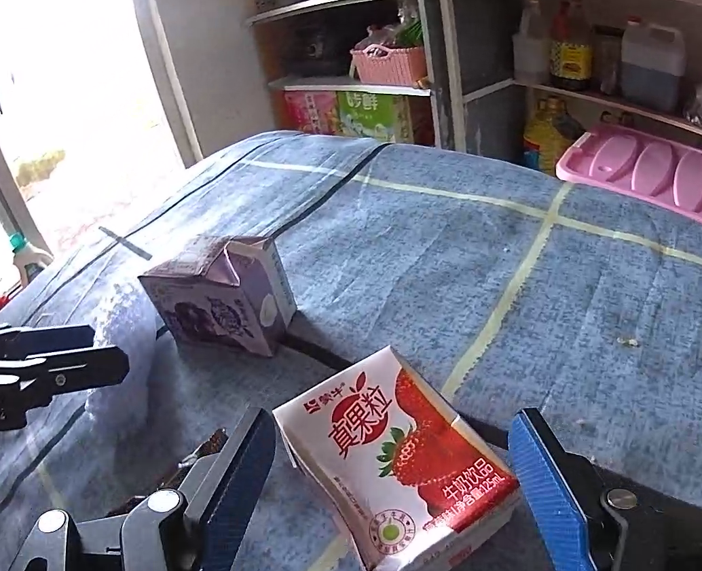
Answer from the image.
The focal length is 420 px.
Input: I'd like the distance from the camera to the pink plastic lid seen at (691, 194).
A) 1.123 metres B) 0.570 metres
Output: B
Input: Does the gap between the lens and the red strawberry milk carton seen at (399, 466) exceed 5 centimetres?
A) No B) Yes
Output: B
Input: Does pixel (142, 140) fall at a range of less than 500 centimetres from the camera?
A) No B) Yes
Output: B
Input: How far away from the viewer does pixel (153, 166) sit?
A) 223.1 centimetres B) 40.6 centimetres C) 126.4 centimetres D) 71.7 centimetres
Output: A
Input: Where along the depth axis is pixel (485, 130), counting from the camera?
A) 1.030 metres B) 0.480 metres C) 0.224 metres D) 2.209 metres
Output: A
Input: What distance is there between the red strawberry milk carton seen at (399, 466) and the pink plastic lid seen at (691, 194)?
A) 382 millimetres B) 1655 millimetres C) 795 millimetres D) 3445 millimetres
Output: C
